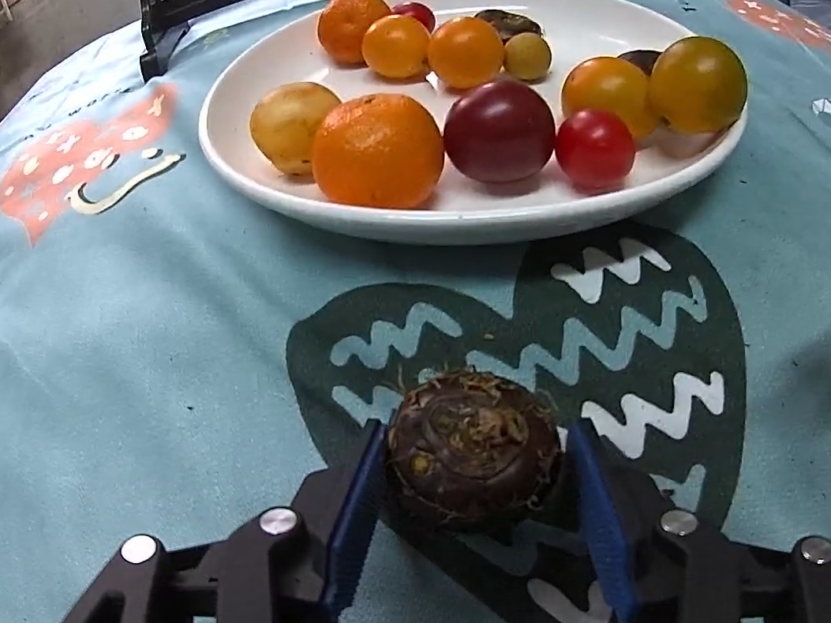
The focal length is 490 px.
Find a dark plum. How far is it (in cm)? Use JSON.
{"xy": [499, 131], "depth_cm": 15.4}
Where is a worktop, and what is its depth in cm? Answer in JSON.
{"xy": [122, 311], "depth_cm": 15.3}
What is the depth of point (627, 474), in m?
0.094
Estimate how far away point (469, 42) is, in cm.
20.6
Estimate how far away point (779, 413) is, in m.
0.126
